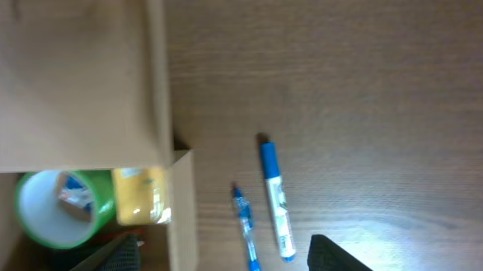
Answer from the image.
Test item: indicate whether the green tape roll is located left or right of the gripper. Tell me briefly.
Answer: The green tape roll? left.
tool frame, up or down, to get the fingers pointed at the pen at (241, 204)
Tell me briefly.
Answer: You'd move down.
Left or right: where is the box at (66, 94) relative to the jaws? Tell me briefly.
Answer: I'd say left.
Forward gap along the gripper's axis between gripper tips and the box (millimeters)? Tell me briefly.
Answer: Close to 127 millimeters.
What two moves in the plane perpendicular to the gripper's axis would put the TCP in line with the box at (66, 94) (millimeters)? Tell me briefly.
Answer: You'd move 121 millimeters left and 24 millimeters up.
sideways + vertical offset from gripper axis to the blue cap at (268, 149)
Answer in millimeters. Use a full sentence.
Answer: It's 46 millimeters right and 50 millimeters down in the gripper's frame.
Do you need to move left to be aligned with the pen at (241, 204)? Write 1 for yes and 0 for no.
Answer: 0
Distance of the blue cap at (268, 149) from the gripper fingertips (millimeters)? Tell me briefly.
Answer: approx 200 millimeters
